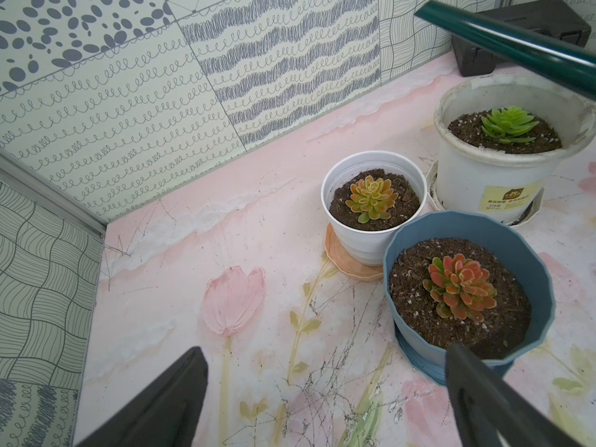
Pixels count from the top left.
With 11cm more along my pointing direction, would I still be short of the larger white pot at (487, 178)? Yes.
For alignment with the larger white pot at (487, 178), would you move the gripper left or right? Right.
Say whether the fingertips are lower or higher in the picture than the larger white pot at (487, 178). Lower.
